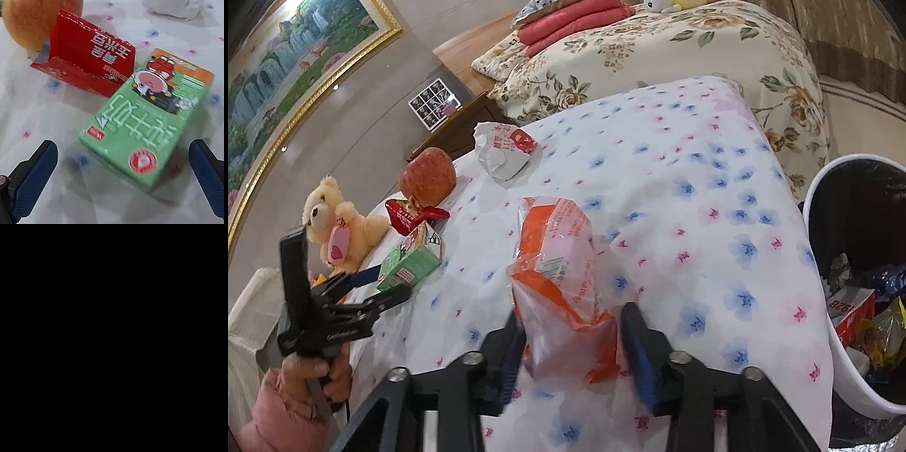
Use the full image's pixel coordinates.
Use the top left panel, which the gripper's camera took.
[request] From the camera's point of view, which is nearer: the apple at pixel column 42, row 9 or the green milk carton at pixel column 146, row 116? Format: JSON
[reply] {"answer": "green milk carton"}
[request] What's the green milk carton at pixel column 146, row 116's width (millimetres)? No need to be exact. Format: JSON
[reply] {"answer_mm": 46}
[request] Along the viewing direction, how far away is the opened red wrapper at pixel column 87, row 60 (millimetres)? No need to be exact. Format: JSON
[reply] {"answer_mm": 124}
